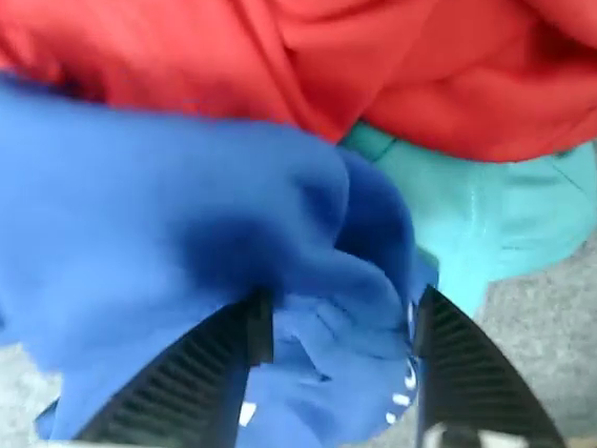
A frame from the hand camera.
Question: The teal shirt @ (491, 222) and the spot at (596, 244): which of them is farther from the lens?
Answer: the spot at (596, 244)

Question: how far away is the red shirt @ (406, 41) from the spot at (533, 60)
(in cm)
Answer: 4.3 cm

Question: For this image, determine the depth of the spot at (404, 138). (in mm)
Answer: 133 mm

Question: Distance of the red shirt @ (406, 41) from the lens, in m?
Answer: 0.109 m

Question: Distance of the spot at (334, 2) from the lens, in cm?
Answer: 9.8 cm

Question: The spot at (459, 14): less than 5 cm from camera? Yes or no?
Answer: no

